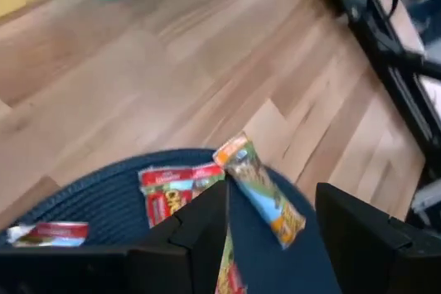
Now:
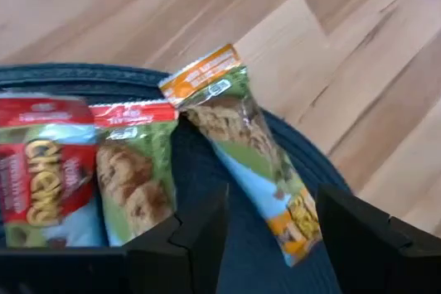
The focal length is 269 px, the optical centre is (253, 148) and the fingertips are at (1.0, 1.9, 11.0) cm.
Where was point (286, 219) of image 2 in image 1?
[281, 221]
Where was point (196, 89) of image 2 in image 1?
[230, 156]
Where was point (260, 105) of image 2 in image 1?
[261, 161]
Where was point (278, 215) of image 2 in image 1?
[277, 219]
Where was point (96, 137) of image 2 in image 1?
[192, 185]
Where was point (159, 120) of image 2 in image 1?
[216, 174]
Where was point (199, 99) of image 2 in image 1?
[233, 161]
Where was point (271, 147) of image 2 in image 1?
[269, 182]
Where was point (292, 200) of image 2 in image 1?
[283, 209]
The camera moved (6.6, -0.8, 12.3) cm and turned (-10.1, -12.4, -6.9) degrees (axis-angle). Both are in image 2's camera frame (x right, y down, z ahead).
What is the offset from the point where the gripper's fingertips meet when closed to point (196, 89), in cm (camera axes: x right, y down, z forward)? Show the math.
In image 1: (230, 156)
Lens distortion: small
With the camera's turn undone = (230, 156) rotated by (10.1, 12.4, 6.9) degrees = (291, 109)
Disparity in x = 291 - 196 = 95 px
Pixels from centre = 291 - 253 = 38 px
Depth = (focal length × move right - pixels from centre × move ahead) / disparity = (269 × 6.6 - 38 × 12.3) / 95 = (1775.4 - 467.4) / 95 = 1308 / 95 = 13.8 cm
Right of the camera = (x - centre x) × depth / focal length = (196 - 253) × 13.8 / 269 = -2.9 cm
Down from the camera = (y - centre y) × depth / focal length = (89 - 148) × 13.8 / 269 = -3.0 cm
From the fingertips = (right, down, depth) - fingertips = (-2.9, -3.0, 13.8) - (1.0, 1.9, 11.0) = (-3.9, -4.9, 2.8) cm
Is that point where the fingertips would close? no
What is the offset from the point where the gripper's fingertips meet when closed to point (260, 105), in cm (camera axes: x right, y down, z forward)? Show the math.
In image 1: (261, 161)
Lens distortion: small
With the camera's turn undone = (261, 161) rotated by (10.1, 12.4, 6.9) degrees = (322, 118)
Disparity in x = 322 - 260 = 62 px
Pixels from centre = 322 - 253 = 69 px
Depth = (focal length × move right - pixels from centre × move ahead) / disparity = (269 × 6.6 - 69 × 12.3) / 62 = (1775.4 - 848.7) / 62 = 926.7 / 62 = 14.9 cm
Right of the camera = (x - centre x) × depth / focal length = (260 - 253) × 14.9 / 269 = 0.4 cm
Down from the camera = (y - centre y) × depth / focal length = (105 - 148) × 14.9 / 269 = -2.4 cm
From the fingertips = (right, down, depth) - fingertips = (0.4, -2.4, 14.9) - (1.0, 1.9, 11.0) = (-0.6, -4.3, 3.9) cm
Is that point where the fingertips would close? no
